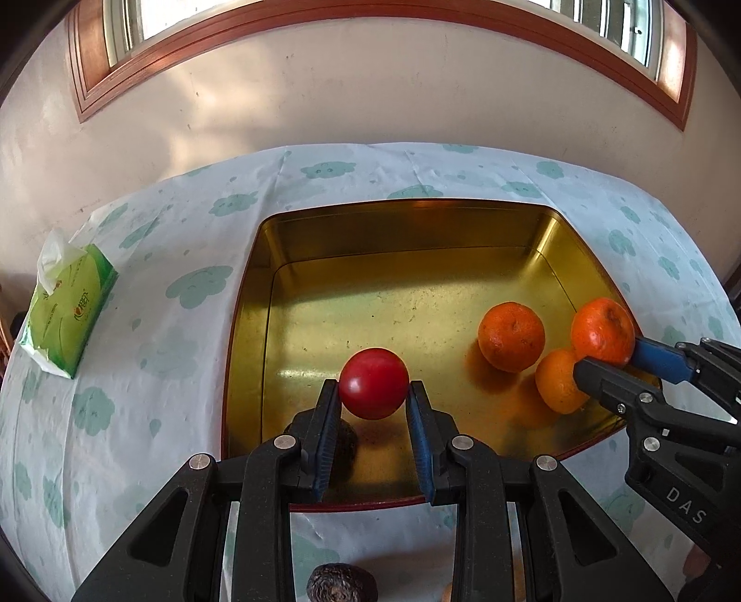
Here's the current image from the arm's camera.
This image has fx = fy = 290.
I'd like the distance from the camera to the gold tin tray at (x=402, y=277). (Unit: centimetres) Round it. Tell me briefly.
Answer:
Approximately 21 centimeters.
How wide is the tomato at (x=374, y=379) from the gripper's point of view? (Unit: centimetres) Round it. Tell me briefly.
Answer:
Looks like 3 centimeters.
